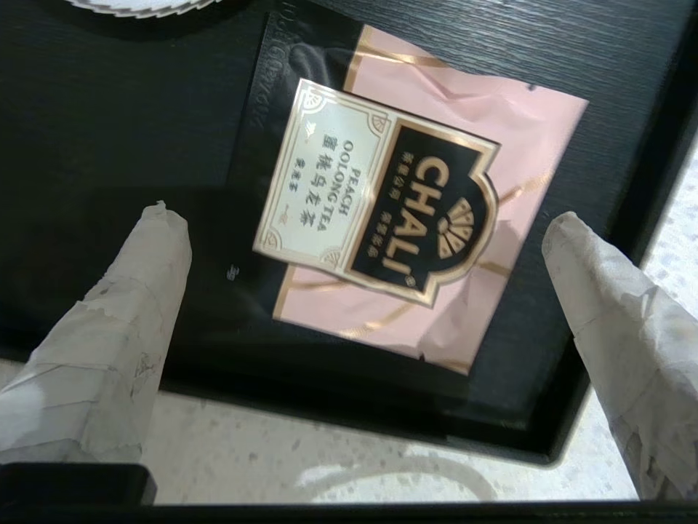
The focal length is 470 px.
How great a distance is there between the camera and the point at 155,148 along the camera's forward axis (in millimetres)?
133

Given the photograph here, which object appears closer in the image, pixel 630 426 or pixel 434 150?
pixel 630 426

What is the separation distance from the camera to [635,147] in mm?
144

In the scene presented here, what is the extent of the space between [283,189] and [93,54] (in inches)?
2.46

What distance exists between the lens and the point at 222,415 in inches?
6.55

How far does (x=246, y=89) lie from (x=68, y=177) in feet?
0.193

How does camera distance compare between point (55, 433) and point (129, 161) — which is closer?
point (55, 433)

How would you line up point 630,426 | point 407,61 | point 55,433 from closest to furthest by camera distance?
point 55,433 → point 630,426 → point 407,61

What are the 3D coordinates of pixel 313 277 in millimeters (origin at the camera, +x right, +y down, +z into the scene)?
(-11, 5, 147)

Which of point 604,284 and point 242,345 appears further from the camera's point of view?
point 242,345

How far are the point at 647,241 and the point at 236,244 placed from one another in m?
0.123

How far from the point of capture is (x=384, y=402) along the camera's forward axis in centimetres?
16.0

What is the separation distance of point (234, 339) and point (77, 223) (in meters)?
0.059

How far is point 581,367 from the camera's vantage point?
0.155 metres

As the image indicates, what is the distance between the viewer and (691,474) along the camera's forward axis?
0.073 meters

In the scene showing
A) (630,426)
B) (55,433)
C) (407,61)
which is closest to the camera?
(55,433)

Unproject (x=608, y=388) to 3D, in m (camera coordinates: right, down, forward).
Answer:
(0.051, 0.025, 0.094)

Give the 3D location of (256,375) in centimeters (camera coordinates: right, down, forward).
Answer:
(-3.1, 3.8, 15.5)

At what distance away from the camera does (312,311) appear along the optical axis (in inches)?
5.90

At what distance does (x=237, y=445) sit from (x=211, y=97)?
0.120 meters

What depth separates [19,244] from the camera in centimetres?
13.9

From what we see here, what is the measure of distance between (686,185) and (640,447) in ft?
0.345

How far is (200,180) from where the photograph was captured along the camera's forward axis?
0.136 metres
